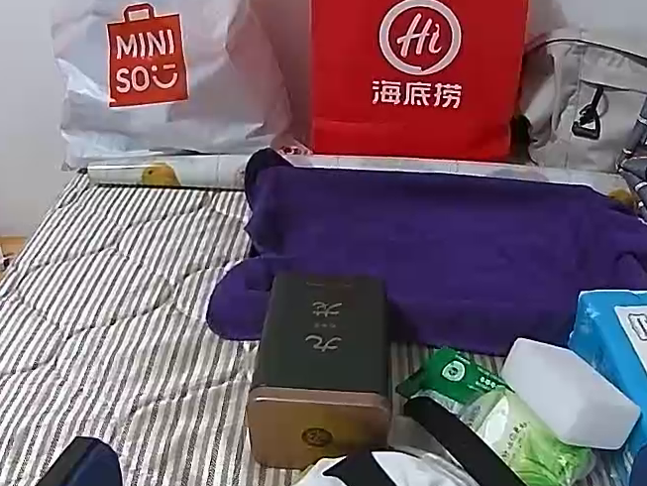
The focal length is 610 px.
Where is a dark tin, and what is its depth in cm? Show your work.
Location: (324, 374)
Opposite edges: (255, 369), (389, 377)
Span in the image = √((389 - 255)² + (377 - 369)²) = 134 px
Real span ≈ 7.8 cm
Distance from the camera = focal length · real span / span in the image = 610 · 7.8 / 134 = 35.5 cm
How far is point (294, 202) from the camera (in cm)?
58.6
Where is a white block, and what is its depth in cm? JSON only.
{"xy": [570, 393], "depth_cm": 33.4}
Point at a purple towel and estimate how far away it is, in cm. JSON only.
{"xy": [447, 255], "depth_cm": 55.7}
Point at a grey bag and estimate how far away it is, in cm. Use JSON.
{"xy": [581, 101], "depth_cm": 66.3}
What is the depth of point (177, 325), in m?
0.46
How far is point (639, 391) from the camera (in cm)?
35.2
